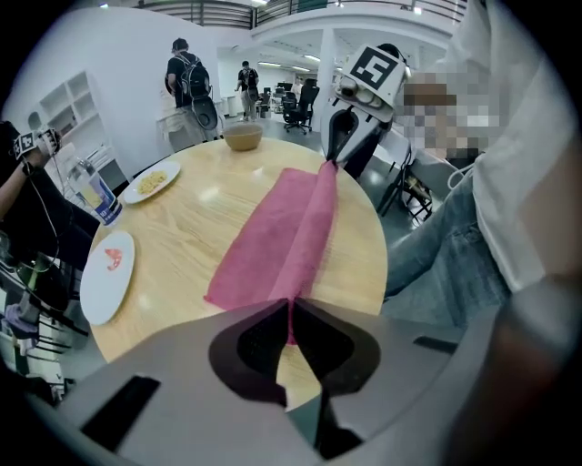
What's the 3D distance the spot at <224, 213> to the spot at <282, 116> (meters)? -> 4.768
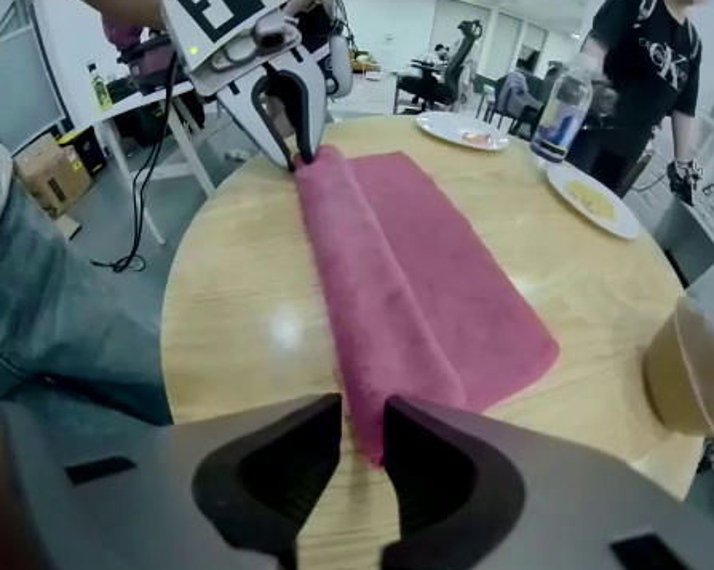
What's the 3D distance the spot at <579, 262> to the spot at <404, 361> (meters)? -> 0.200
